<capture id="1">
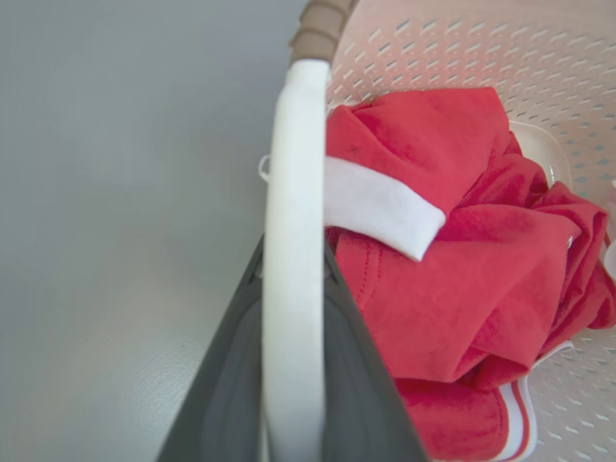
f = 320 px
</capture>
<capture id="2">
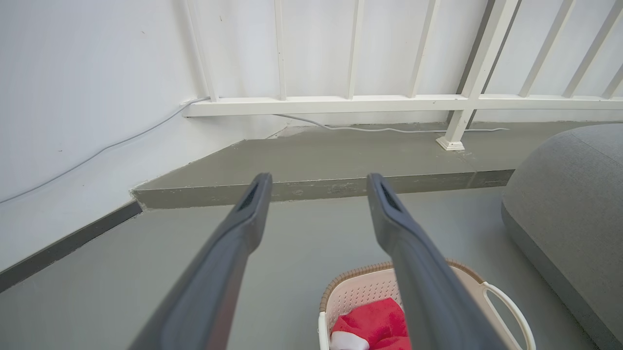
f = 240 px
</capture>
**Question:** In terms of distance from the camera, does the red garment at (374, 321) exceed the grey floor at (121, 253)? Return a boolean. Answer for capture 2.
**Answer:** False

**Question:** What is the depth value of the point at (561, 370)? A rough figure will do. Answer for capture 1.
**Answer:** 8 inches.

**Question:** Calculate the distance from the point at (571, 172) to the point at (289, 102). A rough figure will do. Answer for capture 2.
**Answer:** 25 inches.

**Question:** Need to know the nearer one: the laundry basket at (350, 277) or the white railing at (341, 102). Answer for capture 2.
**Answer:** The laundry basket.

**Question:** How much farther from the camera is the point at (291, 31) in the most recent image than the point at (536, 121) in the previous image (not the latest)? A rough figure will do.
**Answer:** 21 inches.

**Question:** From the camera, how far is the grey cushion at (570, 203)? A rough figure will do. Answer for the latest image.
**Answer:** 17 inches.

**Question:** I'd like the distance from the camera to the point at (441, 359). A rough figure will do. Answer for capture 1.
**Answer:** 5 inches.

